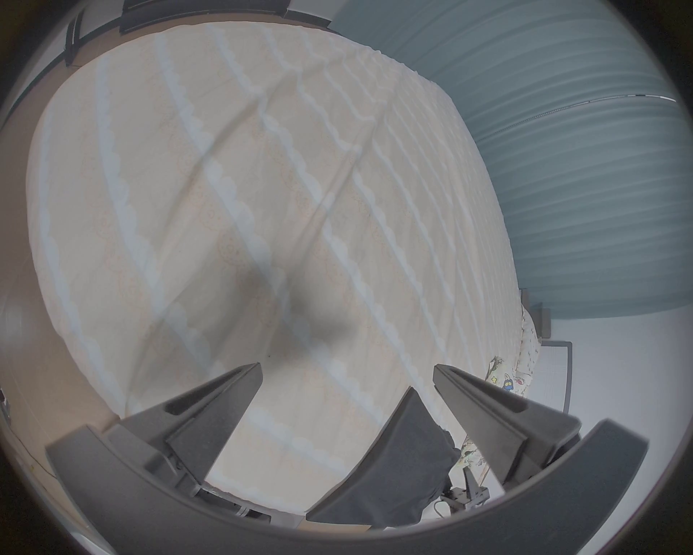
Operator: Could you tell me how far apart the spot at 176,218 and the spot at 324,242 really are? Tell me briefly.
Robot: Roughly 12.0 centimeters.
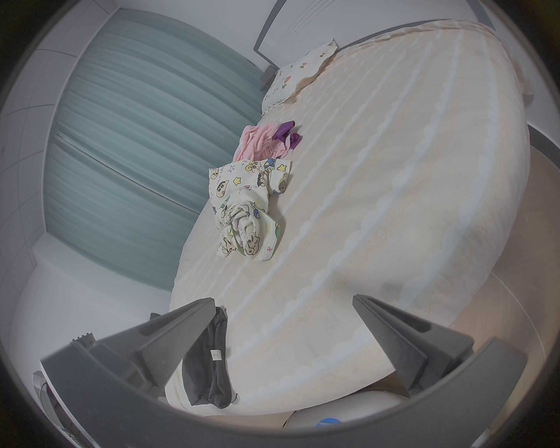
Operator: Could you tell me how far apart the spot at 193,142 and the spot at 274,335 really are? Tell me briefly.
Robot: Roughly 170.7 centimeters.
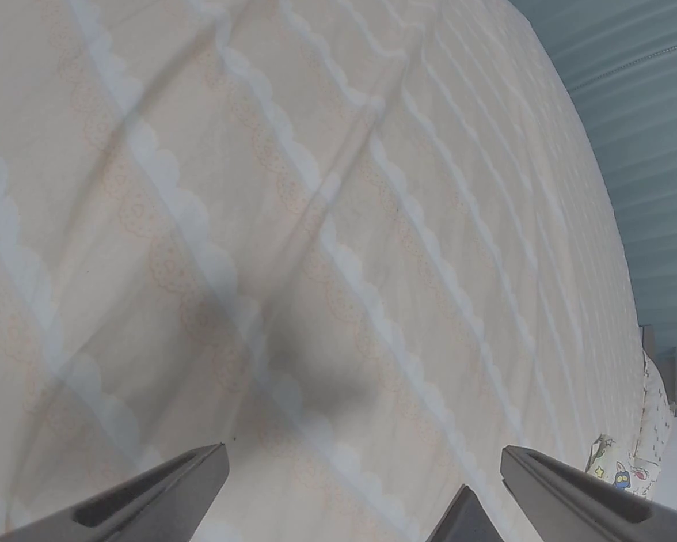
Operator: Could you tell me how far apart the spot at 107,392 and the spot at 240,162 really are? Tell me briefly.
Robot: Roughly 12.4 centimeters.
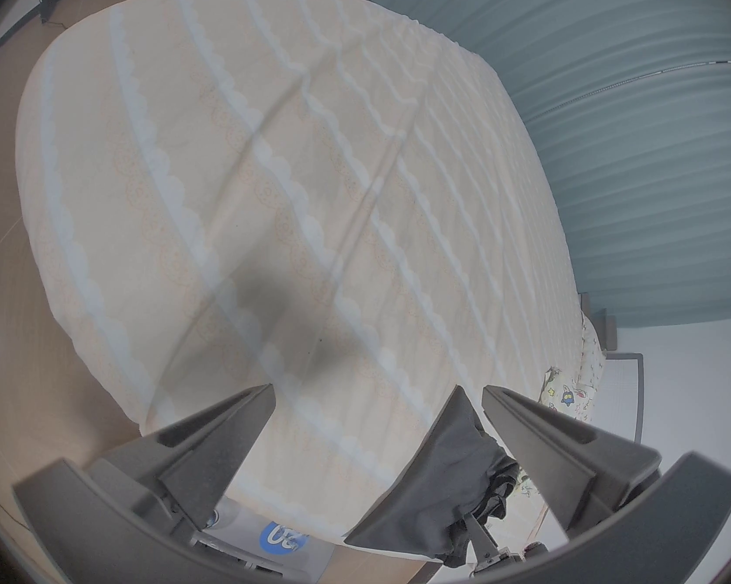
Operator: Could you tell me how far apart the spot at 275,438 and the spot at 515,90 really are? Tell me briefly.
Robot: Roughly 169.4 centimeters.
